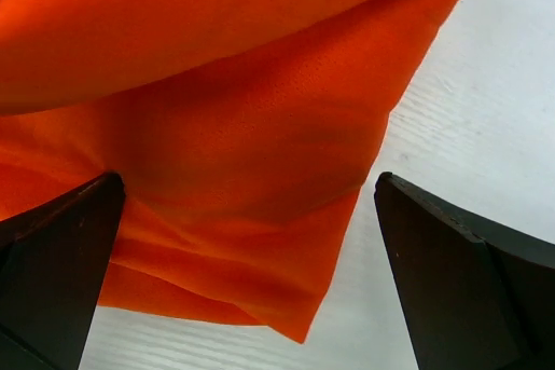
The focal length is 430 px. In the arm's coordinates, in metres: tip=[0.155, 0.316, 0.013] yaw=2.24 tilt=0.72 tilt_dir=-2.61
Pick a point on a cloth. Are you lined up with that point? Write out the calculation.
Cloth: pixel (210, 35)
Where the gripper would land if lowered straight down: (246, 183)
Offset right in the image ≈ -0.012 m
Offset up in the image ≈ 0.049 m
Image right, in the arm's axes = (cos(yaw), sin(yaw)) = (cos(2.24), sin(2.24)) = (-0.620, 0.784)
Image up, in the arm's axes = (-sin(yaw), cos(yaw)) = (-0.784, -0.620)
Move = offset right · image right + offset up · image up = -0.012 · (-0.620, 0.784) + 0.049 · (-0.784, -0.620) = (-0.031, -0.040) m
Target = tip + move = (0.155, 0.316) + (-0.031, -0.040) = (0.124, 0.276) m
Distance to move = √((-0.031)² + (-0.040)²) = 0.051 m
Lined up (within 0.02 m)? 0.051 ≥ 0.02, so no
